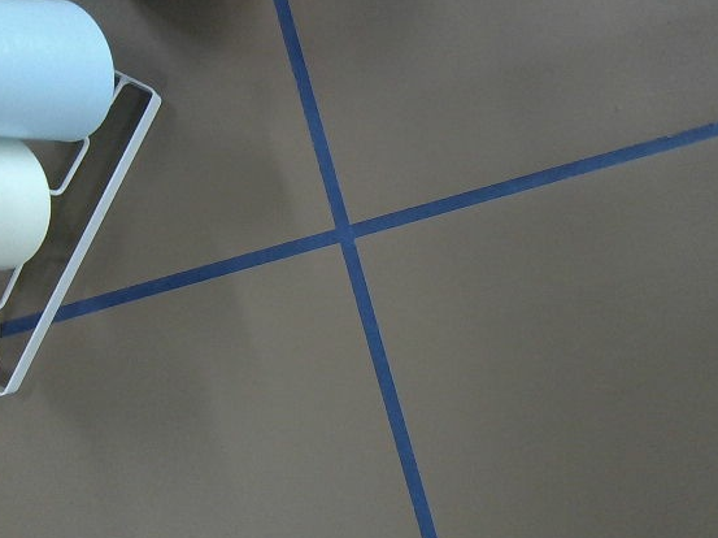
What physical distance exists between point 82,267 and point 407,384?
0.771 feet

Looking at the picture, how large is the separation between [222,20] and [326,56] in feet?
0.254

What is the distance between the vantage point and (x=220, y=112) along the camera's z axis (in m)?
0.419

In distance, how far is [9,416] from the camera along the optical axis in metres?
0.407

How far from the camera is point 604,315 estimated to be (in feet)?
1.341

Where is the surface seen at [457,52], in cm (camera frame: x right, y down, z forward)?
(6.9, -15.0, 42.1)

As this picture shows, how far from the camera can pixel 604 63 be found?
1.377 ft

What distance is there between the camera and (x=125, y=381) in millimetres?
407

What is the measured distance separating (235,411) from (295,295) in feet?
0.286

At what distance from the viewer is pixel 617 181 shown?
1.360 ft

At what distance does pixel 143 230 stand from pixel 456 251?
0.704 feet

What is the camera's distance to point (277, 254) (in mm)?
412

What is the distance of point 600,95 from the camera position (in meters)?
0.418

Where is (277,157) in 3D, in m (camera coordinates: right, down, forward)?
(-0.056, -0.077, 0.417)

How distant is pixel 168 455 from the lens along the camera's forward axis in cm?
40.4

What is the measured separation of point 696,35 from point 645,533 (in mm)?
341

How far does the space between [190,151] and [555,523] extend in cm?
35.1

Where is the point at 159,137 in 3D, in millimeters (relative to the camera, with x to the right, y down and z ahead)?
(-138, -91, 417)
